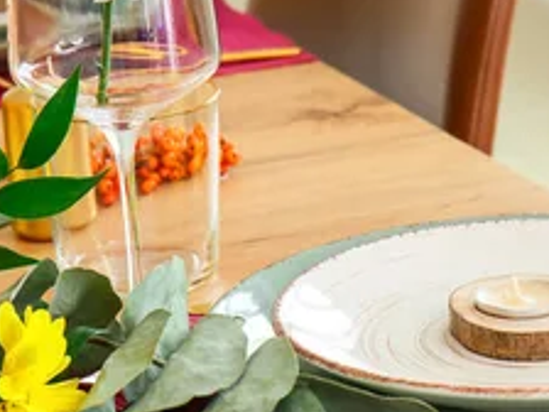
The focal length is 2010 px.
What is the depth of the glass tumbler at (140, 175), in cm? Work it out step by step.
Endpoints: (196, 88), (196, 287)
Real span ~ 11.0 cm
Apparent span = 287 - 88 = 199 px
Distance from the camera = focal length * real span / apparent span = 2010 * 11.0 / 199 = 111.1 cm
